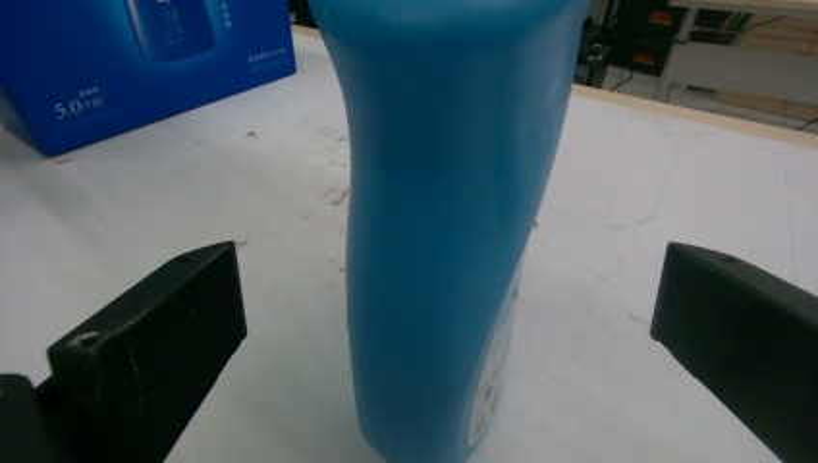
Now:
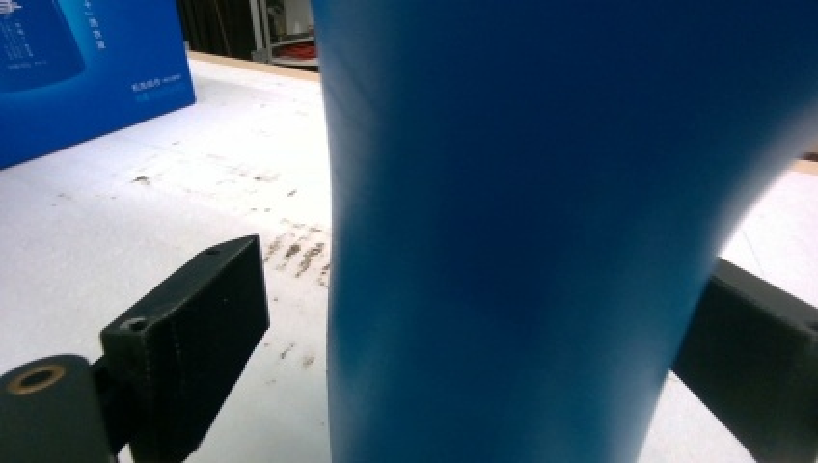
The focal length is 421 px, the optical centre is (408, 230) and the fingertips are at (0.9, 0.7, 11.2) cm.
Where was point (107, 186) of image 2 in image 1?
[228, 137]
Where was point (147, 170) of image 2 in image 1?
[256, 127]
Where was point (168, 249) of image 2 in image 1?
[268, 188]
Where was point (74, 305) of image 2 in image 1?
[203, 221]
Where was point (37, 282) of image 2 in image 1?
[181, 204]
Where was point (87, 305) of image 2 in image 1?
[211, 221]
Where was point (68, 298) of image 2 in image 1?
[200, 215]
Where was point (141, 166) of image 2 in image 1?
[253, 124]
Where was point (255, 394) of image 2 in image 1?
[317, 293]
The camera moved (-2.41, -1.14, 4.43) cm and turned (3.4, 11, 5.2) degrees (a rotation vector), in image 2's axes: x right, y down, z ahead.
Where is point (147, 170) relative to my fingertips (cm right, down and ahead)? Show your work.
Match in image 1: (256, 127)
Lens distortion: small
With the camera's turn undone = (256, 127) rotated by (-3.4, -11, -5.2) degrees = (151, 164)
Shift in y = 164 − 170 = -6 px, too small to triangulate
Estimated depth ≈ 28.7 cm
Right of the camera = (x − centre x) × depth / focal length = (147 − 408) × 28.7 / 421 = -17.8 cm
Down from the camera = (y − centre y) × depth / focal length = (170 − 230) × 28.7 / 421 = -4.1 cm
Offset = (right, down, depth) − fingertips = (-17.8, -4.1, 28.7) − (0.9, 0.7, 11.2) = (-18.7, -4.8, 17.5) cm
Between the fingers? no
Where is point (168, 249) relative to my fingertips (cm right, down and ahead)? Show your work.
Match in image 1: (268, 188)
Lens distortion: small
With the camera's turn undone = (268, 188) rotated by (-3.4, -11, -5.2) degrees = (169, 228)
Shift in y = 228 − 249 = -21 px
Pixels from centre = 228 − 230 = -2 px
Depth = (focal length × move down − pixels from centre × move ahead) / shift = (421 × (-1.14) − (-2) × 4.43) / (-21) = (-479.94 − (-8.86)) / (-21) = -471.08 / (-21) = 22.4 cm
Right of the camera = (x − centre x) × depth / focal length = (168 − 408) × 22.4 / 421 = -12.8 cm
Down from the camera = (y − centre y) × depth / focal length = (249 − 230) × 22.4 / 421 = 1.0 cm
Offset = (right, down, depth) − fingertips = (-12.8, 1.0, 22.4) − (0.9, 0.7, 11.2) = (-13.7, 0.3, 11.2) cm
Between the fingers? no
